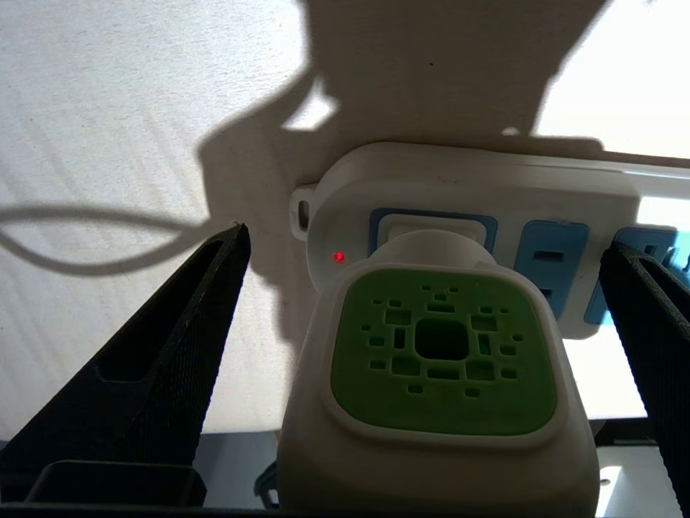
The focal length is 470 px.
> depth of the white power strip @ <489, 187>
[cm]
Approximately 13.1 cm.
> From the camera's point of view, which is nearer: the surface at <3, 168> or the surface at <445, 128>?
The surface at <445, 128> is nearer the lens.
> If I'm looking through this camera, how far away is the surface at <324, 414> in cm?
Its depth is about 7.5 cm.
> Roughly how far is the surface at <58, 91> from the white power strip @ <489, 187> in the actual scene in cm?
Just about 13.8 cm.
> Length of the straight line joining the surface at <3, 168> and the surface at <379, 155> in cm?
About 13.4 cm apart.
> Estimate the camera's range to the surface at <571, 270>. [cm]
It's 14.3 cm away.
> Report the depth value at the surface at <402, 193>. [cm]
It's roughly 13.4 cm from the lens.
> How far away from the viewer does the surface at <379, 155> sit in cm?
Depth: 14.4 cm.
